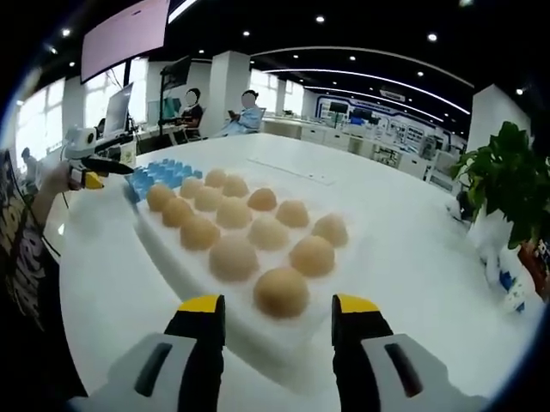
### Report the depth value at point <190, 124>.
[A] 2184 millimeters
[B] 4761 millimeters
A

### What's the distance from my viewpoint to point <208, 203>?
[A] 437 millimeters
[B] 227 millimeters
B

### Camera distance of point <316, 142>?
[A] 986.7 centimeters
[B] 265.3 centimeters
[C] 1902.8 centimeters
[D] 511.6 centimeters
B

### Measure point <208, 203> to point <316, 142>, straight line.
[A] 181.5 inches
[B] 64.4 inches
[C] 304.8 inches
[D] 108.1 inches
D

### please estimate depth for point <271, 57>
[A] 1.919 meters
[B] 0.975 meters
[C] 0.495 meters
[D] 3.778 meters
D

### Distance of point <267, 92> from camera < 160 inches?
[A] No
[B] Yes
A

